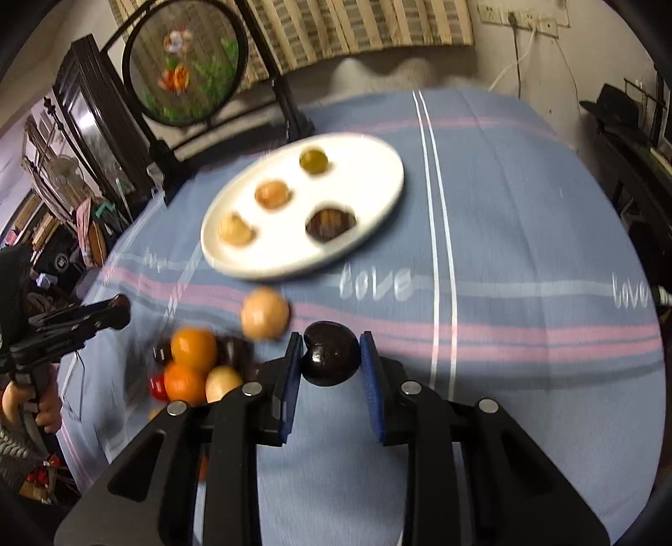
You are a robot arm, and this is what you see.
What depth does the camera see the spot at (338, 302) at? About 8.4 inches.
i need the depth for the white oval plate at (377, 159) About 11.5 inches.
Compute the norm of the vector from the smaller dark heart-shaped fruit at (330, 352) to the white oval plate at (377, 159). About 10.1 inches.
